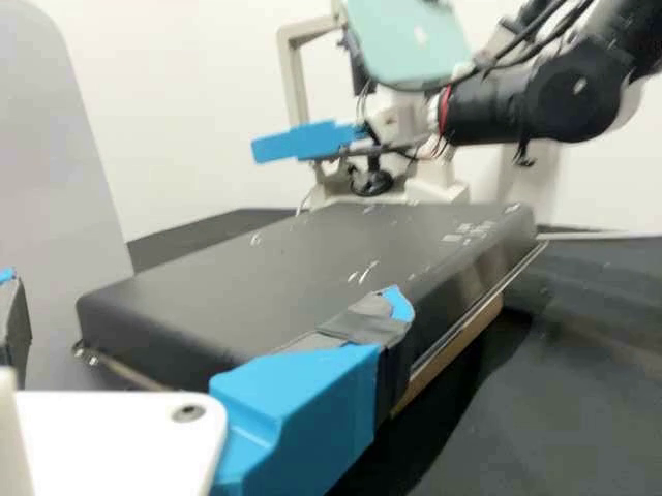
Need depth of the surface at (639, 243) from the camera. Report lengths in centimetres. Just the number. 62.4
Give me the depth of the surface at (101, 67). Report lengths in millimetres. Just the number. 1075
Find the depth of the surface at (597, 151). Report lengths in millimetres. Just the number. 701
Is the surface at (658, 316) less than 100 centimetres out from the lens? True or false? true
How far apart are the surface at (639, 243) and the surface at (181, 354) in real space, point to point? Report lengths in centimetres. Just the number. 61.0
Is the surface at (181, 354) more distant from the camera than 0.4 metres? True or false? false
